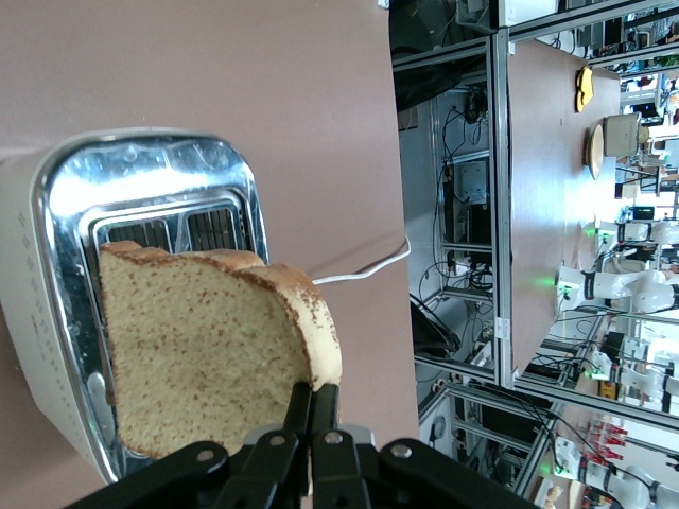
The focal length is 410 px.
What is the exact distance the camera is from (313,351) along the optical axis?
0.151 m

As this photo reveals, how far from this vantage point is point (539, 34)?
121.6cm

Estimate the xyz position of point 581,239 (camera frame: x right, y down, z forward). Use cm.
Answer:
(132.8, -9.4, 225.7)

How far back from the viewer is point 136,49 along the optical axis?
0.412 meters

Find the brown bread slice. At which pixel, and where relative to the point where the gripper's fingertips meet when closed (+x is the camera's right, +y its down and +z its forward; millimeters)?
[202,350], offset (-50, -19, 14)

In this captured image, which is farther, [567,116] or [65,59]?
[567,116]

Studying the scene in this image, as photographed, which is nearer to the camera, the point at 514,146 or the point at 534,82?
the point at 514,146

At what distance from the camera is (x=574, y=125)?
1928mm

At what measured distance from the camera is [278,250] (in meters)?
0.578

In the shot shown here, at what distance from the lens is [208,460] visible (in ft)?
0.348

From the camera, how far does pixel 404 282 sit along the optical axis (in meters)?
0.841

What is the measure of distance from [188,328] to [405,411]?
2.606ft

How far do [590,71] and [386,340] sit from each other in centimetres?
197.1

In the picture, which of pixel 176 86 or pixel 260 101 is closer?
pixel 176 86

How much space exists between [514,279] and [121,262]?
4.556 ft

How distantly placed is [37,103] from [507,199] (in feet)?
4.134

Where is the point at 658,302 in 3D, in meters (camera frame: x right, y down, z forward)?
(1.301, 0.192, 1.673)

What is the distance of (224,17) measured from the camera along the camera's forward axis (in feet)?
1.594
